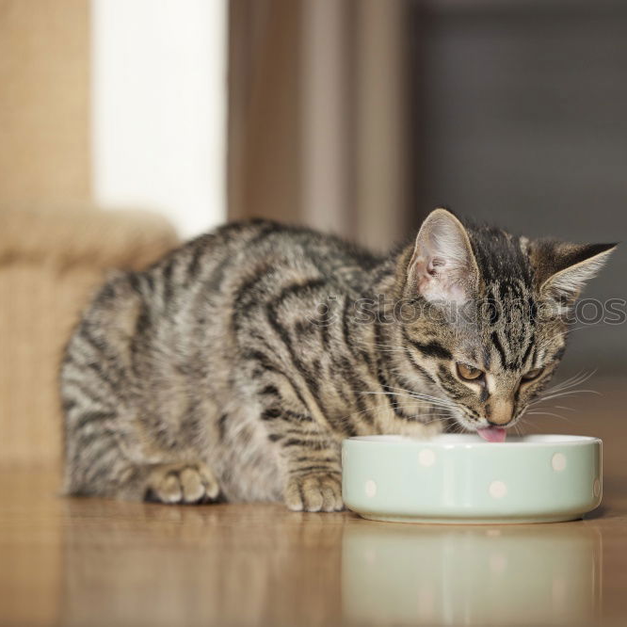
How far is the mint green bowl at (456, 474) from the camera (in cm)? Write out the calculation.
Endpoints: (341, 479), (603, 479)
Real size ~ 11.9 cm
Size in pixels = 603 - 341 = 262 px
Focal length ~ 2740 px
Distance = focal length * real size / size in pixels = 2740 * 11.9 / 262 = 124.5 cm
